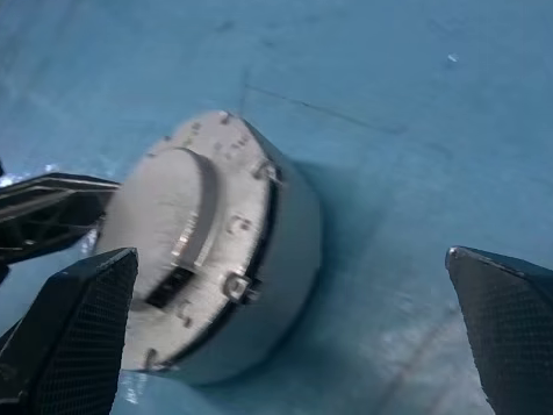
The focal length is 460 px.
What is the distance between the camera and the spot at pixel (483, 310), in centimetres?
Its depth is about 9.0 centimetres.
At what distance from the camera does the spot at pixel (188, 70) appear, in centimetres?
Close to 27.6 centimetres.
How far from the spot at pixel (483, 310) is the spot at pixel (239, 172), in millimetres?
They're about 85 millimetres apart.
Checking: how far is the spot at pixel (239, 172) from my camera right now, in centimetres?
Looks like 15.1 centimetres.
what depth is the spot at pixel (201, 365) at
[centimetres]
14.6 centimetres, roughly.
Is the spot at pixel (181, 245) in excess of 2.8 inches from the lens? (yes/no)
yes
